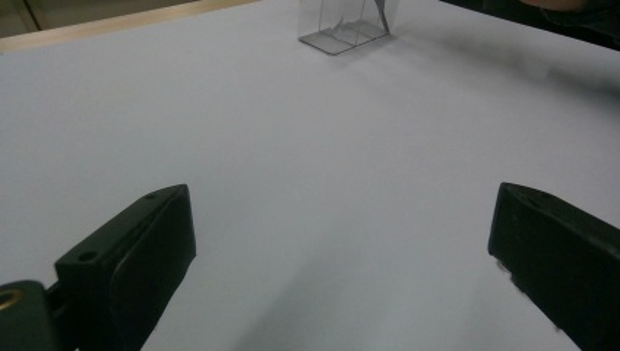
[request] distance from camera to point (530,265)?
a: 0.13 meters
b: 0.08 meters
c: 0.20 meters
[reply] b
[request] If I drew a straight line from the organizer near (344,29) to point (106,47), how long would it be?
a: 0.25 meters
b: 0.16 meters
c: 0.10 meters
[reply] a
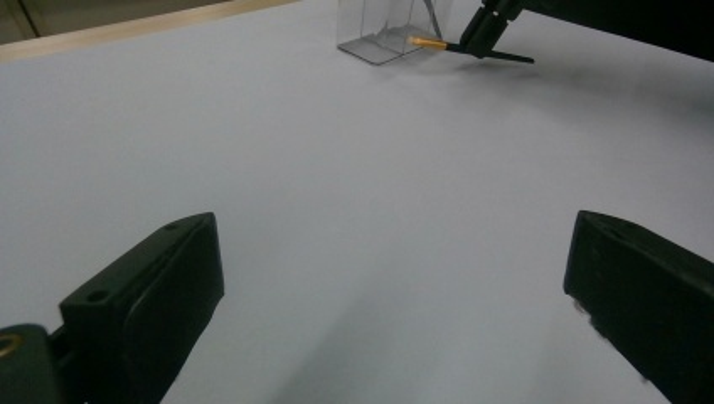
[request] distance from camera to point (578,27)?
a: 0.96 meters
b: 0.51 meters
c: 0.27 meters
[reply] b
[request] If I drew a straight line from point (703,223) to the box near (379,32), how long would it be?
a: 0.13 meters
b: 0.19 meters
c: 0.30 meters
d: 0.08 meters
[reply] c
